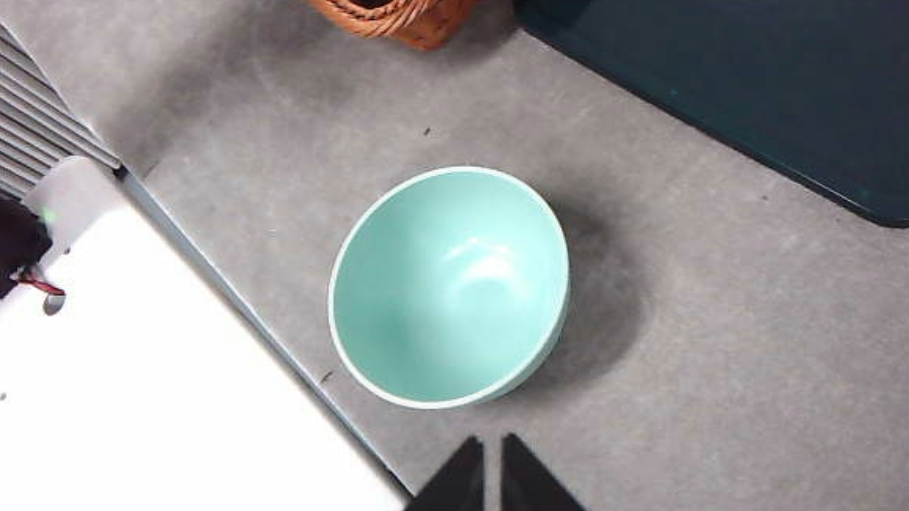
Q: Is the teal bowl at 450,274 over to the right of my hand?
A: No.
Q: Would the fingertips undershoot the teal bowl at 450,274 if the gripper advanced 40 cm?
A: No.
